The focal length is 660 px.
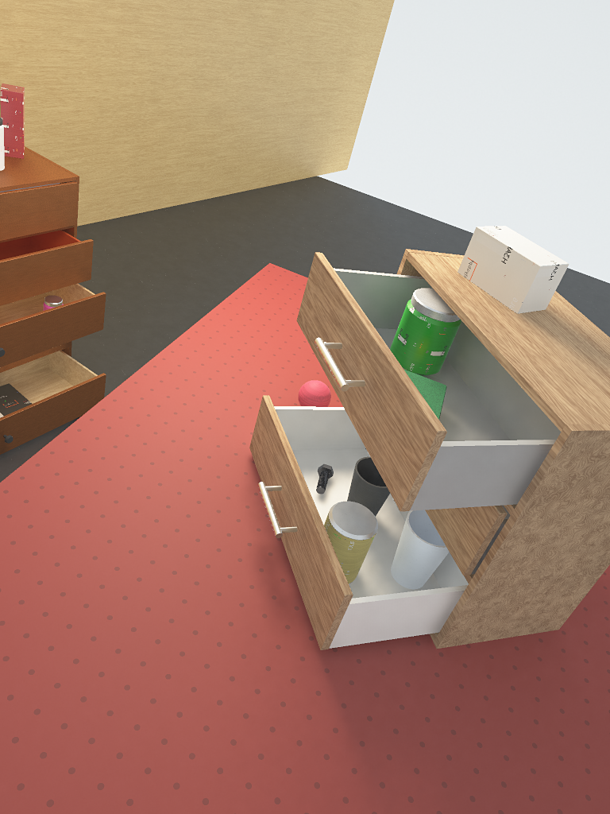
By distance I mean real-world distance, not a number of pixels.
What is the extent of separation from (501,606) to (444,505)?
0.26 metres

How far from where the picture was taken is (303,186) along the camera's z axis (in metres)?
5.33

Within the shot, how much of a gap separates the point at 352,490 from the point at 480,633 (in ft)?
0.94

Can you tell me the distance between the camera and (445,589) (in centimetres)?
89.6

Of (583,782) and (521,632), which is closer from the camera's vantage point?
(583,782)

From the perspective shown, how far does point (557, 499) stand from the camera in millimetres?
792

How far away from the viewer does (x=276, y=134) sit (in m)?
4.87

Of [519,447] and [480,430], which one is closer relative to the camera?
[519,447]

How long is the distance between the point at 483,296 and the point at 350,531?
389mm

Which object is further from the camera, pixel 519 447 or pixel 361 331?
pixel 361 331

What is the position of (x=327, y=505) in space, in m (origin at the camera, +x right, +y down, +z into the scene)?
(0.038, 0.167, 1.109)

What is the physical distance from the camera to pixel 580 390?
0.79 m

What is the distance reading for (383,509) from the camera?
3.731ft

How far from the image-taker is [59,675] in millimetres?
784

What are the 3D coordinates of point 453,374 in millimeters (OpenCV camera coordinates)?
(231, -51, 1023)

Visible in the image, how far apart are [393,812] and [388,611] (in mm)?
228

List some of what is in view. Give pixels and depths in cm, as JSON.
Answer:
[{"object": "can", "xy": [351, 535], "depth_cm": 91.4}, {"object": "ball", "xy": [314, 394], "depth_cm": 129.2}]

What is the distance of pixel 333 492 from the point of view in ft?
3.74
